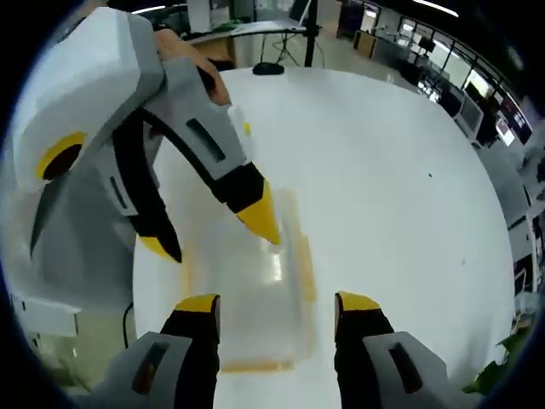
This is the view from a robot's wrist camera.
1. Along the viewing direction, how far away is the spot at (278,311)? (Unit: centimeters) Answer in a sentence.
The spot at (278,311) appears at a camera distance of 19.4 cm.
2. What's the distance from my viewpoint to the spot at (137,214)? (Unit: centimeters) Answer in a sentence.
The image puts the spot at (137,214) at a depth of 10.8 cm.
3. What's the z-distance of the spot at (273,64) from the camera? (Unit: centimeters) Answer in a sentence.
From the lens, the spot at (273,64) is about 43.6 cm away.
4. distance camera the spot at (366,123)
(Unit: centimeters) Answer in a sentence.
The distance between the camera and the spot at (366,123) comes out to 35.3 cm.
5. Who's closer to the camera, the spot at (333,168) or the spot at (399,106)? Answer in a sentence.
Of the spot at (333,168) and the spot at (399,106), the shallower in depth is the spot at (333,168).
